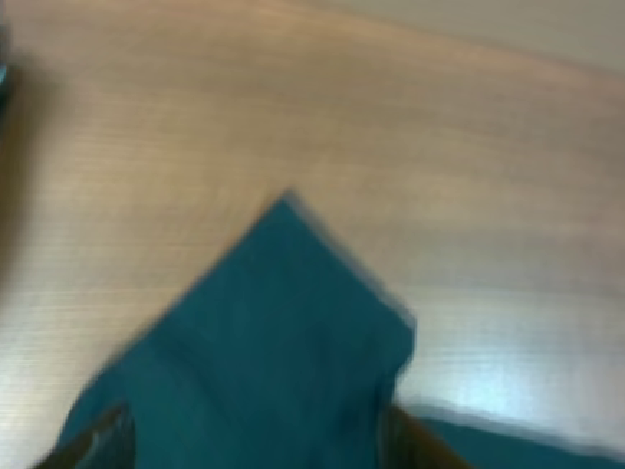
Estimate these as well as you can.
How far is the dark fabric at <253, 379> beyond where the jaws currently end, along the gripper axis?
147 mm
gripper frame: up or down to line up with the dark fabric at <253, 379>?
down
